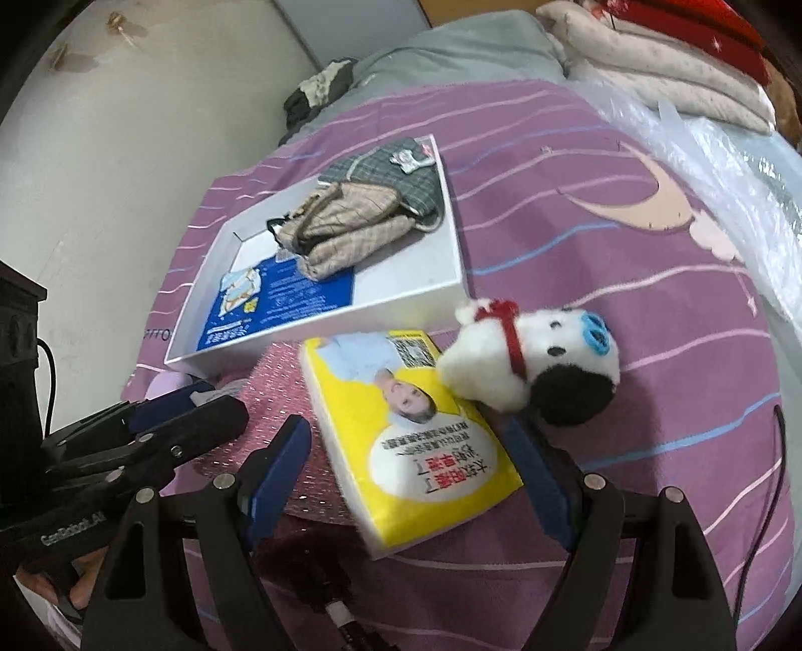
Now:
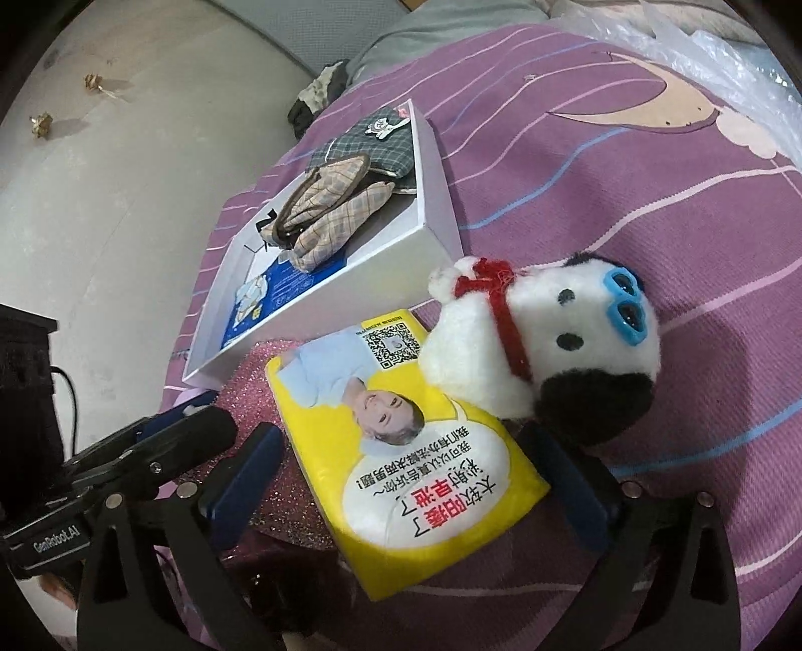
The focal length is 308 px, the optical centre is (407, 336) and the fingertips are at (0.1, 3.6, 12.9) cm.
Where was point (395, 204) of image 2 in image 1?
[408, 236]
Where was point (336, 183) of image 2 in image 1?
[366, 209]
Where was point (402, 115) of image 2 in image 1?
[426, 153]
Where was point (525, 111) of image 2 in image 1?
[536, 181]
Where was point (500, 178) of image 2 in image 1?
[505, 235]
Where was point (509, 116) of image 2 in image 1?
[521, 180]
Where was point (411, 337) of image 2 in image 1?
[428, 351]
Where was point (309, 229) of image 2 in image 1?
[328, 242]
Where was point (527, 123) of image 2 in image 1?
[535, 192]
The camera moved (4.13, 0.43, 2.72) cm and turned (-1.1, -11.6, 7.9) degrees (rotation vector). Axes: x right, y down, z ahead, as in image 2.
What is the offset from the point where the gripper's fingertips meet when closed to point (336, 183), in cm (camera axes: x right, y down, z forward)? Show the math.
Same point in image 1: (366, 209)
Lens distortion: large, but it has little effect on this depth
Corrected for the turn = (366, 209) rotated by (1.1, 11.6, -7.9) degrees = (411, 206)
Shift in x = 411 − 336 = 75 px
Pixels from centre = 411 − 407 = 4 px
Depth = (focal length × move right − pixels from centre × move ahead) / shift = (308 × 4.13 − 4 × 2.72) / 75 = (1272.04 − 10.88) / 75 = 1261.16 / 75 = 16.8 cm
Right of the camera ≈ -4.4 cm
Down from the camera ≈ -9.4 cm
Offset = (right, down, depth) − fingertips = (-4.4, -9.4, 16.8) − (0.1, 3.6, 12.9) = (-4.5, -13.0, 3.9) cm
Would the fingertips close on that exact spot? no
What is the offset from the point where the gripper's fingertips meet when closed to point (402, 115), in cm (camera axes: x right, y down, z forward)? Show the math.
Same point in image 1: (426, 153)
Lens distortion: large, but it has little effect on this depth
Corrected for the turn = (426, 153) rotated by (1.1, 11.6, -7.9) degrees = (463, 135)
Shift in x = 463 − 402 = 61 px
Pixels from centre = 463 − 407 = 56 px
Depth = (focal length × move right − pixels from centre × move ahead) / shift = (308 × 4.13 − 56 × 2.72) / 61 = (1272.04 − 152.32) / 61 = 1119.72 / 61 = 18.4 cm
Right of the camera ≈ -0.3 cm
Down from the camera ≈ -16.3 cm
Offset = (right, down, depth) − fingertips = (-0.3, -16.3, 18.4) − (0.1, 3.6, 12.9) = (-0.4, -19.9, 5.5) cm
Would the fingertips close on that exact spot? no
